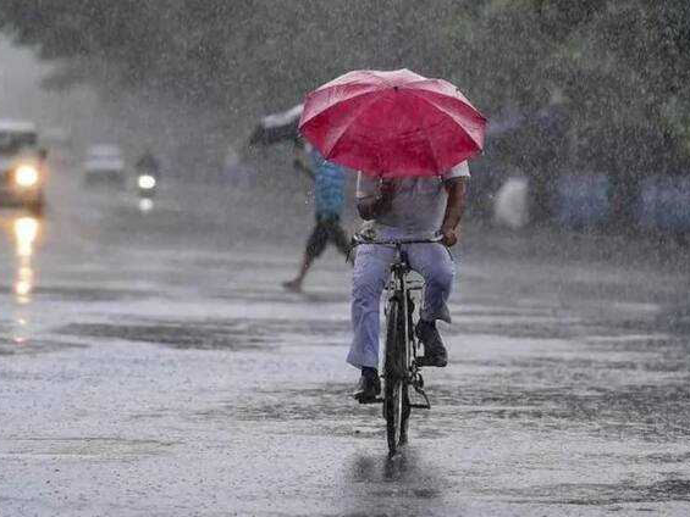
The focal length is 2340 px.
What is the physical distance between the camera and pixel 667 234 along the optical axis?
139 feet

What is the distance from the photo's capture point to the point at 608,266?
31779 millimetres

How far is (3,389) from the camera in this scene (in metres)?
13.4

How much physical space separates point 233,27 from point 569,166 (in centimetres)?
1433

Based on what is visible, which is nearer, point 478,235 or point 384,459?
point 384,459

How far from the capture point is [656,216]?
4417 centimetres

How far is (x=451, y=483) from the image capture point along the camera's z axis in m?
9.88

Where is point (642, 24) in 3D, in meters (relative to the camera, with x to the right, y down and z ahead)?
(4.15, -3.26, 32.63)

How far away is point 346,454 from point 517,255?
24.2 m

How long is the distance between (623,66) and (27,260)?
1227 cm

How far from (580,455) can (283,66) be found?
4769 cm

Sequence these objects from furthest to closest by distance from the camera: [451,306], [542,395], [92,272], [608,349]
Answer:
[92,272]
[451,306]
[608,349]
[542,395]

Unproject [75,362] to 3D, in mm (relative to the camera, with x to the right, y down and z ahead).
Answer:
(-1763, 682, 15260)

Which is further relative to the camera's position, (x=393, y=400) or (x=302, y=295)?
(x=302, y=295)

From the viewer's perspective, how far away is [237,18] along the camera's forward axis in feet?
203

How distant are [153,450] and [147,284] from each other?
1374cm

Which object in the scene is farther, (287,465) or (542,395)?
(542,395)

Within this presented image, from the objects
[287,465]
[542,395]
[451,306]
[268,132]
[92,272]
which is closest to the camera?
[287,465]

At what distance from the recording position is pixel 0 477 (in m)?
9.76

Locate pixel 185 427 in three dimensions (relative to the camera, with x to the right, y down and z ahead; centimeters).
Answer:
(-81, 85, 1179)

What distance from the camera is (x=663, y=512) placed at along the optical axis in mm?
9143

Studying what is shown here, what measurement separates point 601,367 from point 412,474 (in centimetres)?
586

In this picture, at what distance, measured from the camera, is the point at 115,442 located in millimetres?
11101
